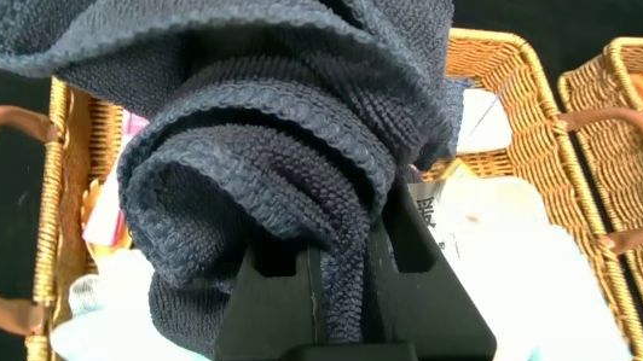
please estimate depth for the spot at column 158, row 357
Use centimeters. 17.6
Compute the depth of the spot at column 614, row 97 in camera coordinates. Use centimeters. 41.6
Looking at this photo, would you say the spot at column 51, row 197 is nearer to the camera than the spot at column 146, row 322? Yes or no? no
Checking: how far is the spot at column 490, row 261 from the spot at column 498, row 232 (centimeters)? 2.1
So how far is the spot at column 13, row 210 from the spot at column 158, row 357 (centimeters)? 18.7
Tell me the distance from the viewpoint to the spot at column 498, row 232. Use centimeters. 28.4
